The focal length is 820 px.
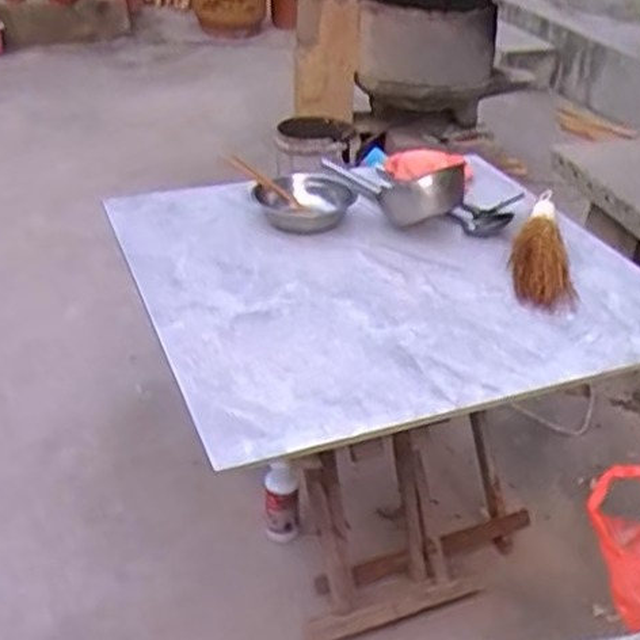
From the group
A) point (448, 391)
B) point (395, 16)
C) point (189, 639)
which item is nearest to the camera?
point (448, 391)

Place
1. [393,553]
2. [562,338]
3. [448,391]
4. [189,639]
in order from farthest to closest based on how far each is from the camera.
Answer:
[393,553] → [189,639] → [562,338] → [448,391]

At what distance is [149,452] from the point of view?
1.651m

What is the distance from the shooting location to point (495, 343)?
1.145 meters

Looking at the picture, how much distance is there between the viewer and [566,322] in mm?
1197

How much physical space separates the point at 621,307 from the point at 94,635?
38.16 inches

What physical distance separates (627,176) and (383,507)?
98.4 cm

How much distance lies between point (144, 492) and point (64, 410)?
0.372 m

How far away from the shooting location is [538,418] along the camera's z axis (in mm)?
1821

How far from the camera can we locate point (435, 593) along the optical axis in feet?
4.457

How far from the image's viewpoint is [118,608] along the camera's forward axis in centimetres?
134.2

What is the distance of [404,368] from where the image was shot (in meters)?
1.088

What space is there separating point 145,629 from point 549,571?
0.719 metres

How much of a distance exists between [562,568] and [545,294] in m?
0.576

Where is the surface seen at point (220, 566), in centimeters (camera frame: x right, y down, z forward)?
(-16.7, 41.7, 140.3)

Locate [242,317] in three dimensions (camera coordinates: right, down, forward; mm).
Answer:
(-109, -3, 1187)

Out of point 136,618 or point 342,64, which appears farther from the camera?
point 342,64

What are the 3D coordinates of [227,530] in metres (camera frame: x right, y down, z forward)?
(-0.163, 0.373, 1.468)

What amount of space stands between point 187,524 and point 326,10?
1691 millimetres

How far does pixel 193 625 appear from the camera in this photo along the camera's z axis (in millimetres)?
1316

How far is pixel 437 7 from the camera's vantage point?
2.587 metres

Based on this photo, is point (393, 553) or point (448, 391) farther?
point (393, 553)
